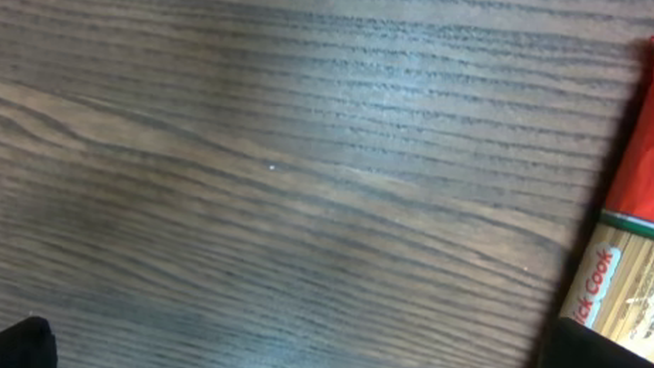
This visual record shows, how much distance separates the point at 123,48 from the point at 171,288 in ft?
0.306

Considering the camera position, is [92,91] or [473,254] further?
[473,254]

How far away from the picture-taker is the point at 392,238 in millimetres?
186

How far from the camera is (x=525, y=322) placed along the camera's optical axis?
0.198 m

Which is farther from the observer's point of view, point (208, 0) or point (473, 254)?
point (473, 254)

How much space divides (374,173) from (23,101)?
13.5 centimetres

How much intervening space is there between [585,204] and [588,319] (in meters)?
0.045

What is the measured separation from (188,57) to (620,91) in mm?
168

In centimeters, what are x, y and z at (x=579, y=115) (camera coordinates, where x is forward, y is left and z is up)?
(18.8, -9.9, 2.7)

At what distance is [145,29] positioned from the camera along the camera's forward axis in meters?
0.163

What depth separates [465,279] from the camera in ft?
0.630

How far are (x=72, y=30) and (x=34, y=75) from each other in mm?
22

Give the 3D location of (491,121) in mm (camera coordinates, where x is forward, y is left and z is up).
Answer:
(184, -64, 25)

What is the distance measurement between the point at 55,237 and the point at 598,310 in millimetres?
210

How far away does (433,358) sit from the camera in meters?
0.195

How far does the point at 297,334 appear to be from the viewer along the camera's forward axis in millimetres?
187

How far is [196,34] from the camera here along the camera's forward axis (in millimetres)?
166

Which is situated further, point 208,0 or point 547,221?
point 547,221

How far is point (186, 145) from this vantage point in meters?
0.171

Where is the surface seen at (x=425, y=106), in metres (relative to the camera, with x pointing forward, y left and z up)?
(0.180, -0.037, 0.030)

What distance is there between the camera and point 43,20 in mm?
159
